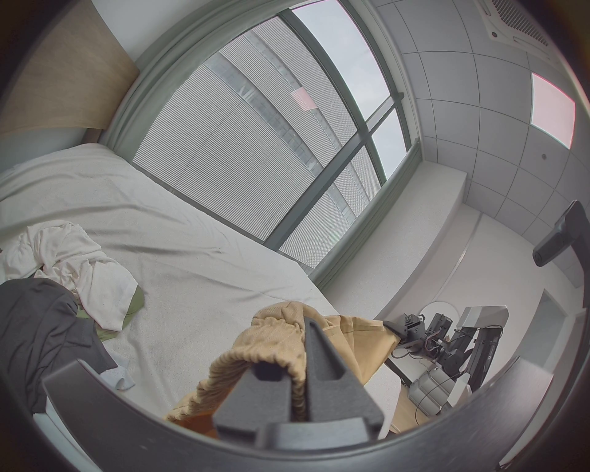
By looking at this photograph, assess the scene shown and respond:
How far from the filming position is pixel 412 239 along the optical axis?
5.645 ft

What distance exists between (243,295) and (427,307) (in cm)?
254.0

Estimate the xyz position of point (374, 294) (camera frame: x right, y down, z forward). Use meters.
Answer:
(0.979, 0.707, 1.740)

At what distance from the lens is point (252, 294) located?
0.63m

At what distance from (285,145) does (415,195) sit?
6.293ft

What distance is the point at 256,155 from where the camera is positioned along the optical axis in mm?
1154

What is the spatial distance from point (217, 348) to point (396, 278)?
1967 mm

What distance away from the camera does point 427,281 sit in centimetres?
188.0

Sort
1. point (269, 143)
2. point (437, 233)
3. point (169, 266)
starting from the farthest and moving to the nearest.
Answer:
point (437, 233), point (269, 143), point (169, 266)

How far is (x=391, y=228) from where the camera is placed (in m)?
1.93

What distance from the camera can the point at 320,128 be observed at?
1292 mm

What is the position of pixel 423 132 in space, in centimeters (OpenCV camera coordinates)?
(176.9, -141.2, 153.0)

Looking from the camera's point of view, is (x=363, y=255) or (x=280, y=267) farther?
(x=363, y=255)

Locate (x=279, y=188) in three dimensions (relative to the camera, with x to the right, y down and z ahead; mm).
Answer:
(-132, -433, 1395)

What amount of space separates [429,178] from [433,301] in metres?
1.80

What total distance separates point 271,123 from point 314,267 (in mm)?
1630

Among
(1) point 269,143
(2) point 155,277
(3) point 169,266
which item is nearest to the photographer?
(2) point 155,277

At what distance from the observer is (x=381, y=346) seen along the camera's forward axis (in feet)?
0.82

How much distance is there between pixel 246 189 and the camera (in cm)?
123.8

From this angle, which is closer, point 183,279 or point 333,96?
point 183,279

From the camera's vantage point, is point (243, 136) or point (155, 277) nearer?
point (155, 277)

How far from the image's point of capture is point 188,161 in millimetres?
910

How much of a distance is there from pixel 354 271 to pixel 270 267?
1.37 meters
